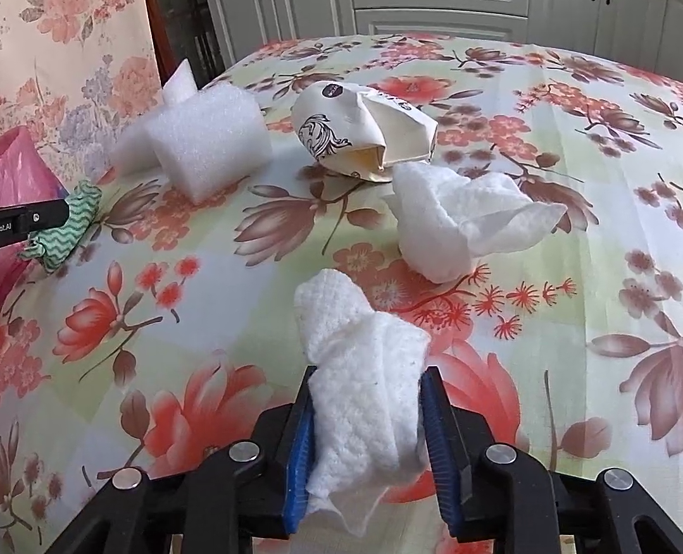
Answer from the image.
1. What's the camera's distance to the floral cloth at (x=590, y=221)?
about 0.180 m
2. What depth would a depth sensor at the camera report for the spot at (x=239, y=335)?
about 0.172 m
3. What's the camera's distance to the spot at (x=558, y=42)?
about 1.194 m
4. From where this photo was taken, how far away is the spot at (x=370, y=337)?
about 0.111 m
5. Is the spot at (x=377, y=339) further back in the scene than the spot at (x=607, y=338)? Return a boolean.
false
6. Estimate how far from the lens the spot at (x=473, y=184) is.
about 0.147 m
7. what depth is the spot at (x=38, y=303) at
about 0.217 m
